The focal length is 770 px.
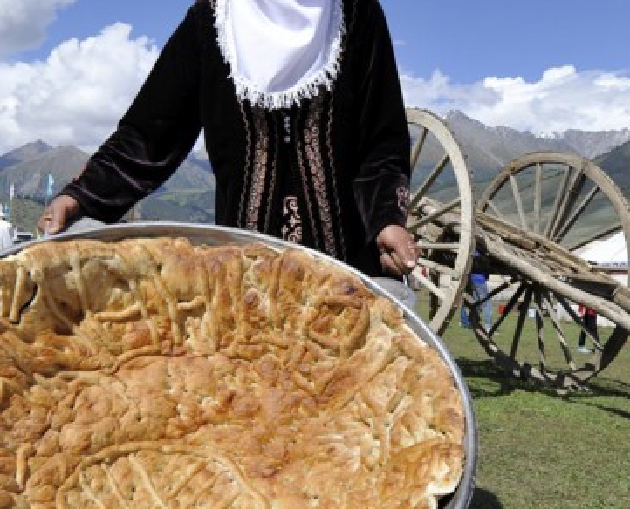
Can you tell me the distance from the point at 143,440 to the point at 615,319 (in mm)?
5023

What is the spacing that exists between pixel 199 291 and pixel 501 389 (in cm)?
599

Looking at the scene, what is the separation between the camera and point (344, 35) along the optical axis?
220 centimetres

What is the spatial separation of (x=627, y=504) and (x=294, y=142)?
2.81 m

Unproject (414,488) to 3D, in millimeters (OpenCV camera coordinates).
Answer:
(170, 402, 1325)

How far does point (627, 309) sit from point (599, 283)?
1.11ft

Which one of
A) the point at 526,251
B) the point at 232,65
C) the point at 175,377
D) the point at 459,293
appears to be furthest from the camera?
the point at 526,251

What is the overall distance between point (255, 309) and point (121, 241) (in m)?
0.34

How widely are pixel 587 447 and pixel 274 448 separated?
4.06 m

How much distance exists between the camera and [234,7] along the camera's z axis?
7.19 feet

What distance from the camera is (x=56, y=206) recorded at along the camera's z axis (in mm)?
2058

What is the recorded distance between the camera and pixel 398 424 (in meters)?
1.51

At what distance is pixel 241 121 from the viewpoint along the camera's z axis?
2.23 m

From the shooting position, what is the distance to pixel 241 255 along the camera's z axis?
1.74m

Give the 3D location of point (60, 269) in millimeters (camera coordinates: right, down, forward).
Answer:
(-528, 30, 1600)

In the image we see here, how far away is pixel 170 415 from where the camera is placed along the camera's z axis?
1645 mm

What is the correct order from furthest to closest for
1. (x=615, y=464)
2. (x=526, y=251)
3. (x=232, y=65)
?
(x=526, y=251) > (x=615, y=464) > (x=232, y=65)

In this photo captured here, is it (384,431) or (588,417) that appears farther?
(588,417)

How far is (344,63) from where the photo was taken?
7.18ft

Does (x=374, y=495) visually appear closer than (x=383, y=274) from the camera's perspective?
Yes

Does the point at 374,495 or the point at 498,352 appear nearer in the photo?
the point at 374,495

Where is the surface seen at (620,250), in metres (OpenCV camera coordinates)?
(7.71, -0.11, 19.43)

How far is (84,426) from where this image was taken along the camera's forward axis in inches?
61.0
